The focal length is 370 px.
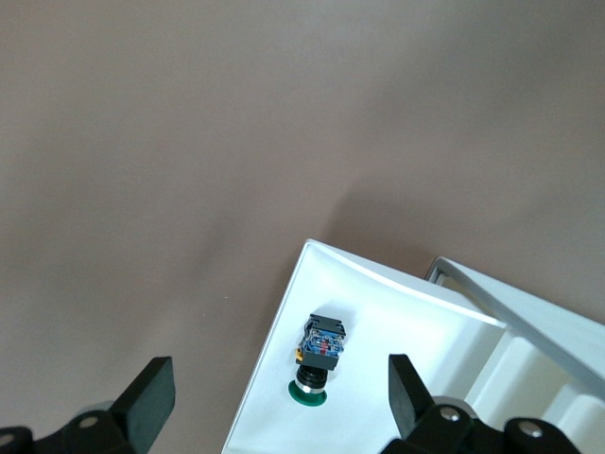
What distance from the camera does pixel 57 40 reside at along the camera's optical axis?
1.165ft

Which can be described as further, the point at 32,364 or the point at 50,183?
the point at 32,364

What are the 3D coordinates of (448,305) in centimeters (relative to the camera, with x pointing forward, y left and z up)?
(29.5, -11.6, -6.3)

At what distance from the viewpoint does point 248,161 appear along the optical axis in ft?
1.29

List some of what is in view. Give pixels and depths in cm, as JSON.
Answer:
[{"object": "drawer floor", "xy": [406, 331], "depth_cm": 35.9}, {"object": "button", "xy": [319, 354], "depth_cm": 33.2}]

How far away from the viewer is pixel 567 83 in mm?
389

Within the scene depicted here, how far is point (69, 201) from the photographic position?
395 millimetres

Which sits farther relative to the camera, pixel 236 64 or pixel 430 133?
pixel 430 133

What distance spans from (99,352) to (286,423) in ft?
0.80

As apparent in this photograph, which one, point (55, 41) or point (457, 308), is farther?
point (55, 41)

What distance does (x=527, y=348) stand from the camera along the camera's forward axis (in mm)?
286

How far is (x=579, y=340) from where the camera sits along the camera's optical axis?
282mm

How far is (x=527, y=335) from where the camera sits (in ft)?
0.86

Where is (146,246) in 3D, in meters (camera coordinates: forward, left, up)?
(0.411, 0.179, -0.020)

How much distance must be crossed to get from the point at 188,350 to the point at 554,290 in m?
0.46

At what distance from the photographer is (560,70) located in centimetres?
38.5

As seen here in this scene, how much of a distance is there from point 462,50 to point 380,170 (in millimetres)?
148

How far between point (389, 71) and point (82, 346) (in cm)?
47.5
